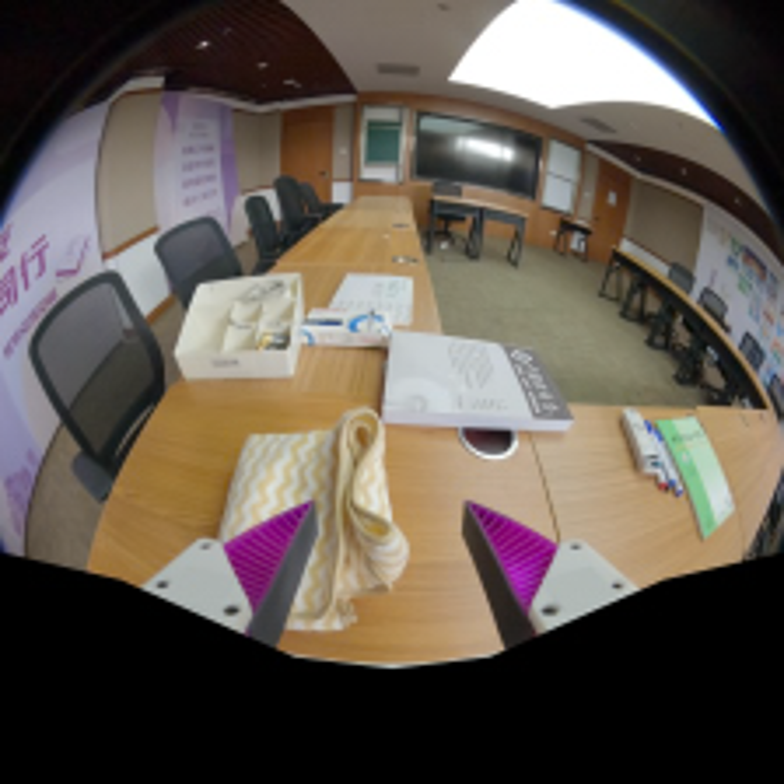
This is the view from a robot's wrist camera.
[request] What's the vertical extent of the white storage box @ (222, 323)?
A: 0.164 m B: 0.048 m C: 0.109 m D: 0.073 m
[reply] C
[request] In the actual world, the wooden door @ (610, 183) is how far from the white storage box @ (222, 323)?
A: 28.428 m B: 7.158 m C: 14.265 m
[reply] B
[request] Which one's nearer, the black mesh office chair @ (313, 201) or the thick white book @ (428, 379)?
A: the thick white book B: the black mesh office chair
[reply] A
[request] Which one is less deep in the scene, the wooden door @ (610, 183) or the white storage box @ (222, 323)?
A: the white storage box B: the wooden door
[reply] A
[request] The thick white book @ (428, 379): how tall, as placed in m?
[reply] 0.027 m.
